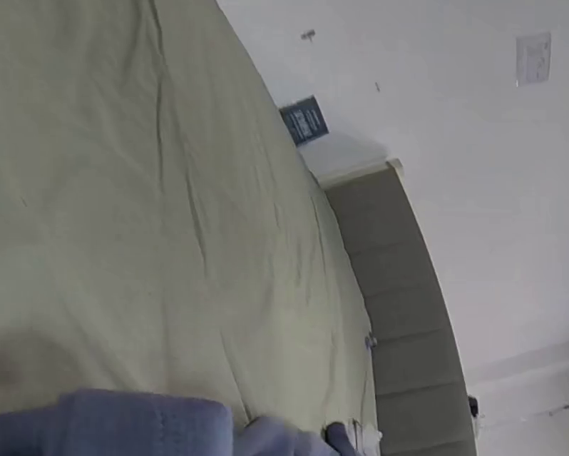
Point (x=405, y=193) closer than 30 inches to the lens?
no
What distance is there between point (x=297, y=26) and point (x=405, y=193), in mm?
It's about 811 millimetres.
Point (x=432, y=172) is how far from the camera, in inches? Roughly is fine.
About 62 inches from the camera.
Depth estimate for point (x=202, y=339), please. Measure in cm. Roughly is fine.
I'd say 23 centimetres.
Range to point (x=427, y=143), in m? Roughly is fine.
1.47 metres, roughly.
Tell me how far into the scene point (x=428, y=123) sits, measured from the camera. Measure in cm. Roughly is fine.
Its depth is about 141 centimetres.
